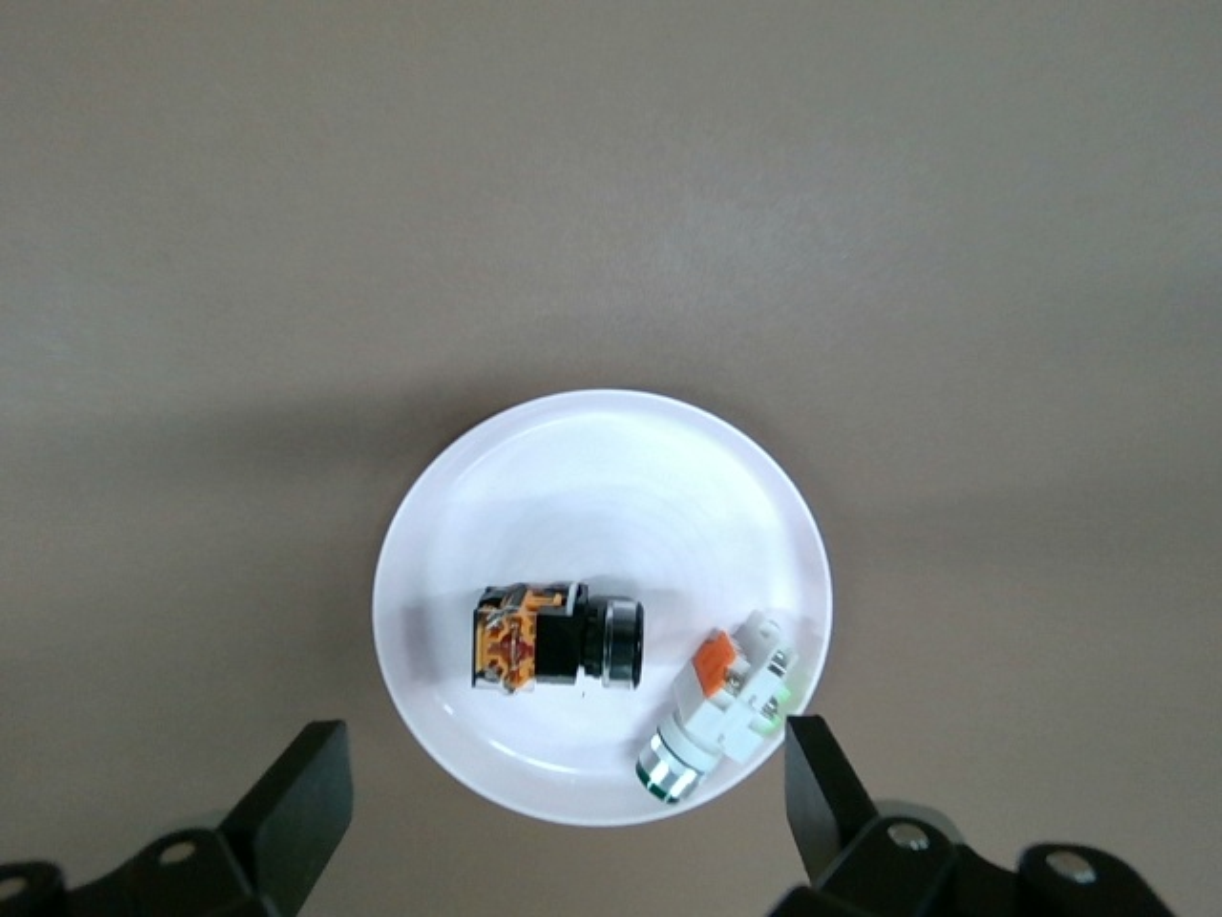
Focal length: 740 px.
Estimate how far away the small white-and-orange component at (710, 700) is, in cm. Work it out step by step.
True span: about 4.3 cm
Edge pixels: (681, 675), (763, 746)
Span in the image = sqrt((763 - 681)^2 + (746 - 675)^2) = 108 px
Depth = focal length * true span / span in the image = 740 * 4.3 / 108 = 29.5 cm
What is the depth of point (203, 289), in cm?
28.7
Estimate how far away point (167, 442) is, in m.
0.296
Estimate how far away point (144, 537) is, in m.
0.302
